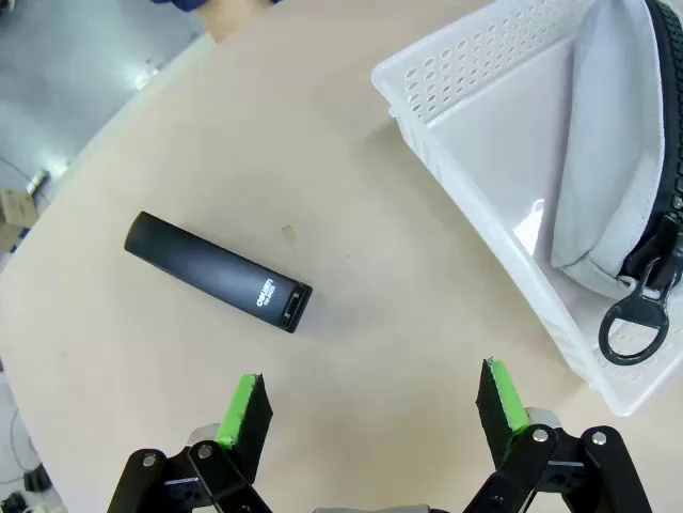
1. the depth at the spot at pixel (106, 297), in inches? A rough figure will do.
11 in
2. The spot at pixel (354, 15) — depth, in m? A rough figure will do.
0.28 m
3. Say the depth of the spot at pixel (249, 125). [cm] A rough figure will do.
29 cm
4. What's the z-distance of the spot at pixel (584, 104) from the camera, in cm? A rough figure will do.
20 cm
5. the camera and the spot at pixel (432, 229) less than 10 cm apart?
no
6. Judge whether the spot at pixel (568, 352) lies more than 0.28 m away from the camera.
no
